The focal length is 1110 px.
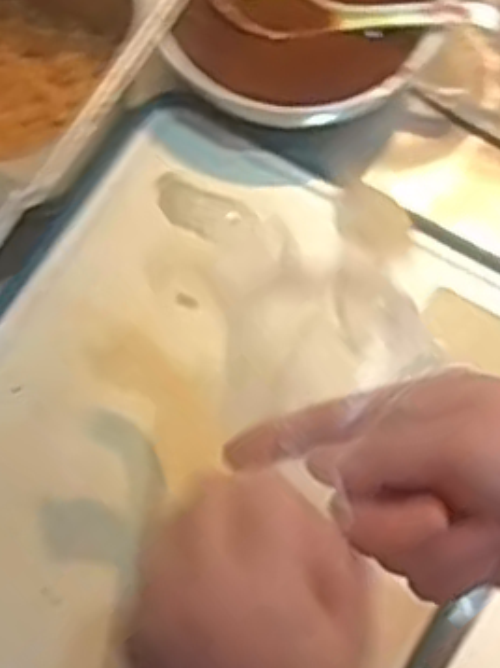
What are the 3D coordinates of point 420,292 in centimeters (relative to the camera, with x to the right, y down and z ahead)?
(9.7, -2.3, 63.3)

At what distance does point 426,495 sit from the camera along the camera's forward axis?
1.191 feet

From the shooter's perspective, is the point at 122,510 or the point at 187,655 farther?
the point at 122,510

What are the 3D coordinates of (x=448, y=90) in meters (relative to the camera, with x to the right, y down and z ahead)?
(0.121, -0.148, 0.687)

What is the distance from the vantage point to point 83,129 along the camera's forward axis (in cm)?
58.2

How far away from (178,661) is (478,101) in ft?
1.49

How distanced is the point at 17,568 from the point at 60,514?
0.122ft

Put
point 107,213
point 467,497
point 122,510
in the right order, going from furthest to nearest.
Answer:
point 107,213 > point 122,510 > point 467,497

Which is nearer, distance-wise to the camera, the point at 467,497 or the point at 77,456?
the point at 467,497

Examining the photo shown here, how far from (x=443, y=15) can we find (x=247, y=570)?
1.304ft

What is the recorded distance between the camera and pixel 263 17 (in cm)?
67.6

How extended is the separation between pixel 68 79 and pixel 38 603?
0.992ft

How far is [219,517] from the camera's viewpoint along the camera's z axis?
37.1 cm

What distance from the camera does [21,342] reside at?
62.6cm

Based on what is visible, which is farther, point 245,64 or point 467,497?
point 245,64

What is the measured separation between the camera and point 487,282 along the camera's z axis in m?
0.63

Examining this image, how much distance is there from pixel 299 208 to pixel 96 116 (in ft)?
0.44

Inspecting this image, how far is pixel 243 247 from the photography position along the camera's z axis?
0.46m

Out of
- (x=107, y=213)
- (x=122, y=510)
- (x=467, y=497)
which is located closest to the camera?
(x=467, y=497)

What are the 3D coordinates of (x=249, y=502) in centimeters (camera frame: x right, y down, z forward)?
(0.0, 5.7, 37.1)

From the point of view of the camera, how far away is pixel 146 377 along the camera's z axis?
0.62 metres

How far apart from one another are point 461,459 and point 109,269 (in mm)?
331
